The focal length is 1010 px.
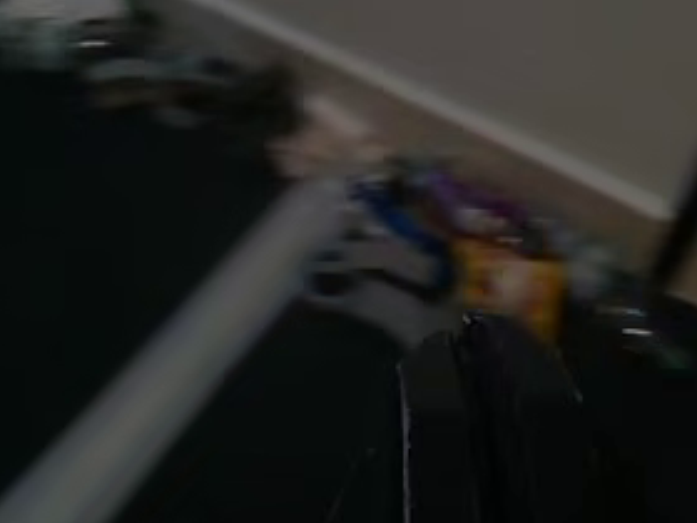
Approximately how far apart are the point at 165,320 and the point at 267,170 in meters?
0.131

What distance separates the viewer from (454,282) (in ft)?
1.973

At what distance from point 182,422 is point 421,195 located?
20.2cm

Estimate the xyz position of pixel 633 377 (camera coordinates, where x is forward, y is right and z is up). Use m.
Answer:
(0.596, 0.167, -0.066)

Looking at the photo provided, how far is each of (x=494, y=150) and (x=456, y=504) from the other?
1.866ft

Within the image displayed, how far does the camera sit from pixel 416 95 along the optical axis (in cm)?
64.1

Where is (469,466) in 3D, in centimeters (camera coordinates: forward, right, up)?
(7.9, 0.9, -1.5)

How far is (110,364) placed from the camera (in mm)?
558

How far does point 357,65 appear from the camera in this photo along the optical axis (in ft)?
2.131

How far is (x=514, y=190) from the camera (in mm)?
642

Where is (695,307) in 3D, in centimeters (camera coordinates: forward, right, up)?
(63.1, 21.7, -2.8)

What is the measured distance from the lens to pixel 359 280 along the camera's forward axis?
598mm

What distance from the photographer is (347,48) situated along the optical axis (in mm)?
649

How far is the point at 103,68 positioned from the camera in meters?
0.671

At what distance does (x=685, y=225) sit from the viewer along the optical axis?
602 mm
